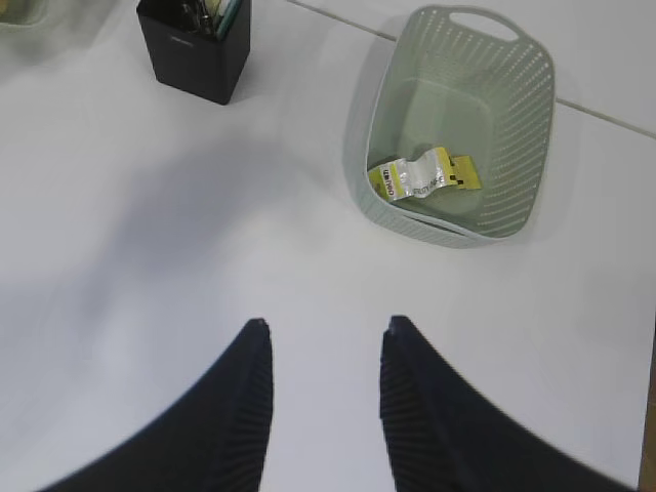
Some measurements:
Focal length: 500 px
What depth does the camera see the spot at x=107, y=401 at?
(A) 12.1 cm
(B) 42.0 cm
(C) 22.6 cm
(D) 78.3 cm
(B)
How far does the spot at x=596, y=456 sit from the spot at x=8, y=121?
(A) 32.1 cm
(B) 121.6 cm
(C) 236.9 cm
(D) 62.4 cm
(D)
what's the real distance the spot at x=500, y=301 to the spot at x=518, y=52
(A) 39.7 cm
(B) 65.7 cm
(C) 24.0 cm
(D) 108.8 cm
(C)
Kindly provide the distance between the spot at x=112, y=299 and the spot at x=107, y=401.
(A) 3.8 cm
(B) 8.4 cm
(B)
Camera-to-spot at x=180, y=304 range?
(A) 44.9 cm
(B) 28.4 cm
(A)
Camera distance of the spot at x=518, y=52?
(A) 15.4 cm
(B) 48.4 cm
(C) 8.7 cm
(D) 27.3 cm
(B)
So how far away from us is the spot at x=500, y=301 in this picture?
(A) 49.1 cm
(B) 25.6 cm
(A)
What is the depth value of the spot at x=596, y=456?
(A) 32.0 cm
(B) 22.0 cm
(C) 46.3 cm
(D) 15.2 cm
(C)
